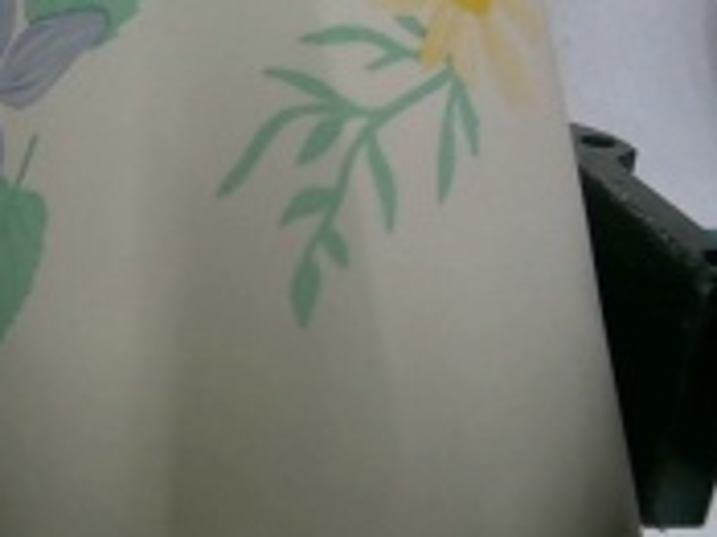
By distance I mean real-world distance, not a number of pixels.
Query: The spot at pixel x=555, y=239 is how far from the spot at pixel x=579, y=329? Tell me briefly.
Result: 7 millimeters
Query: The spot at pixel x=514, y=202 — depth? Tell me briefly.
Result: 65 millimeters.
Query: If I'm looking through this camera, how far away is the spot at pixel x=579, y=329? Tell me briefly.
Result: Estimated at 68 millimeters.
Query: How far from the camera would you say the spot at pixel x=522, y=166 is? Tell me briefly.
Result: About 66 millimeters from the camera.
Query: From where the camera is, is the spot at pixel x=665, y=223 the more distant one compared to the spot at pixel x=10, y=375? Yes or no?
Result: yes
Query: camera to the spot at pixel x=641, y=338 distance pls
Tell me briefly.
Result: 87 millimeters, roughly.
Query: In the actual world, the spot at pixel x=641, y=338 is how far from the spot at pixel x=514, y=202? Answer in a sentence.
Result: The distance is about 28 millimeters.
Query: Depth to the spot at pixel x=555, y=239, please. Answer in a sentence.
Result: The depth is 67 millimeters.
